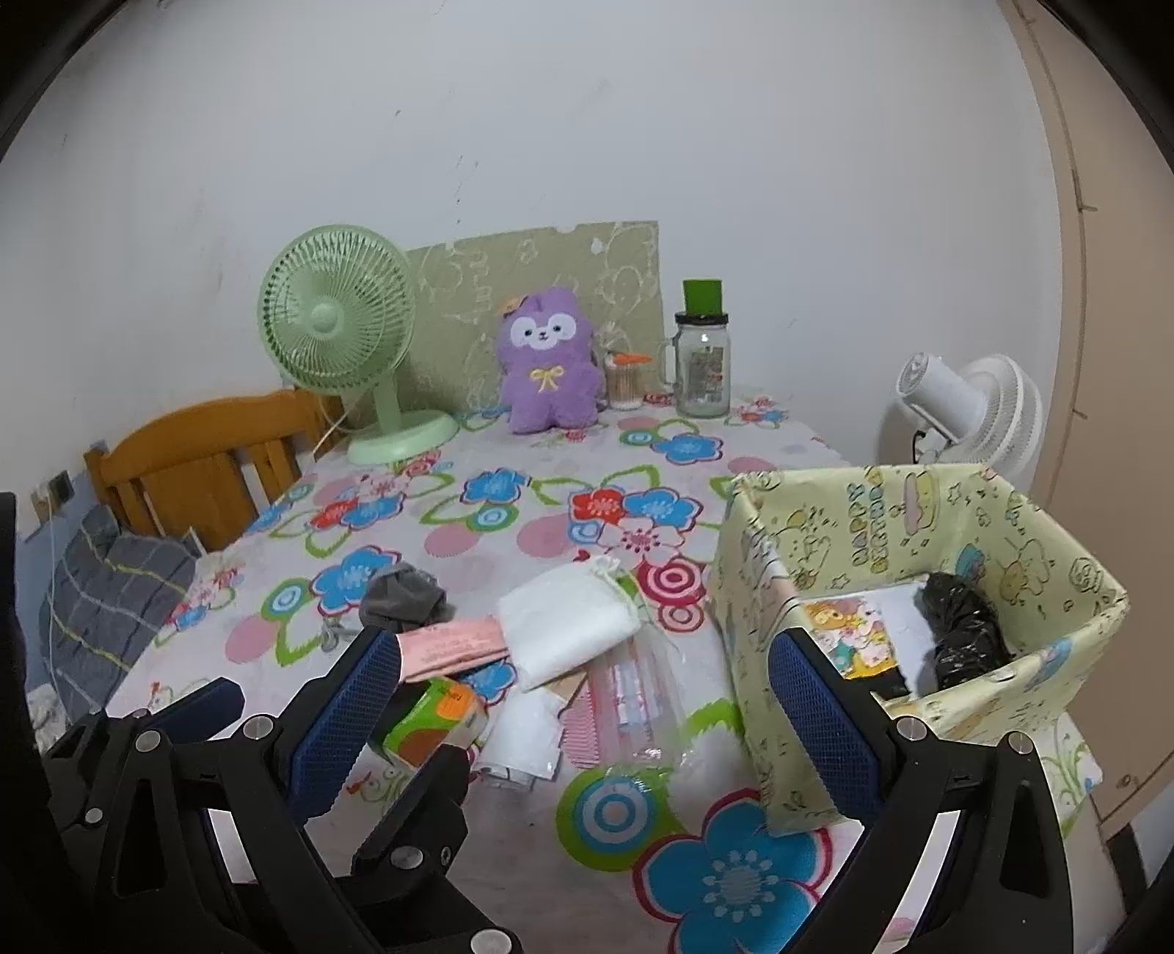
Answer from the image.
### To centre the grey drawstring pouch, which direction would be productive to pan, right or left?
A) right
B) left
B

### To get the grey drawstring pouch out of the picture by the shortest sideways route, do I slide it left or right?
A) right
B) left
B

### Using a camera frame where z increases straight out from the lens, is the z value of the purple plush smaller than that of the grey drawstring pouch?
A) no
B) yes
A

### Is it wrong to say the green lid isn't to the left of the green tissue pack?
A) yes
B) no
B

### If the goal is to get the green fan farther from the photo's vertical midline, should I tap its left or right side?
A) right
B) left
A

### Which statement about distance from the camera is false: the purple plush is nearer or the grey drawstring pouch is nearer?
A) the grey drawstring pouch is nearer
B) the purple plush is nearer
B

